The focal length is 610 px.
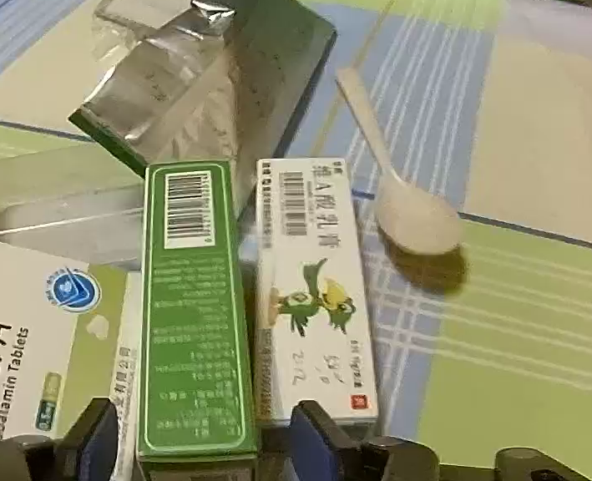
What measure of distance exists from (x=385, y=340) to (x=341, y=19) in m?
0.234

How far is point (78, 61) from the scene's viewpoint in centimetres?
36.3

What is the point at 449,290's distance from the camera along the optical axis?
0.820 feet

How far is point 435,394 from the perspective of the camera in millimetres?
219

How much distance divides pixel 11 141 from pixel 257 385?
0.212 meters

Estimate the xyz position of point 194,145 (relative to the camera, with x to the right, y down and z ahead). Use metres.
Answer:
(-0.042, -0.040, 0.258)

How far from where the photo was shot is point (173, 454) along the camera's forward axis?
0.429 ft

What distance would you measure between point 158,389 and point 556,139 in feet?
0.844

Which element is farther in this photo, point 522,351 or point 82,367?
point 522,351

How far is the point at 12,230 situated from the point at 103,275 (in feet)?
0.264

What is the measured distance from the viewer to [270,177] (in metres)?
0.260

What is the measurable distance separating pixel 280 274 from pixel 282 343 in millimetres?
30

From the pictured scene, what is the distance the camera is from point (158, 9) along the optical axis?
0.332m

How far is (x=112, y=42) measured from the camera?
37.5 centimetres

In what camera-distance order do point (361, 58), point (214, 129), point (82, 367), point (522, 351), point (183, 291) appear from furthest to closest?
point (361, 58), point (214, 129), point (522, 351), point (82, 367), point (183, 291)

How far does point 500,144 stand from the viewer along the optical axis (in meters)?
0.308

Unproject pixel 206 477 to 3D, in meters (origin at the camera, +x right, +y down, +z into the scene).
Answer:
(-0.020, 0.055, 0.138)

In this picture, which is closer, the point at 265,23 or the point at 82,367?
the point at 82,367

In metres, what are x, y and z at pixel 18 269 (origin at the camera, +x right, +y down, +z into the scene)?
(-0.099, 0.010, 0.210)

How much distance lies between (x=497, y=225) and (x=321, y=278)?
0.098 m

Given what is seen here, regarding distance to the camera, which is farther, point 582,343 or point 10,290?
point 582,343

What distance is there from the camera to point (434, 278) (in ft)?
0.831

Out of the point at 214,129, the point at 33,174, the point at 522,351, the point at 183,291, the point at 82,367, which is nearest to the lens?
the point at 183,291
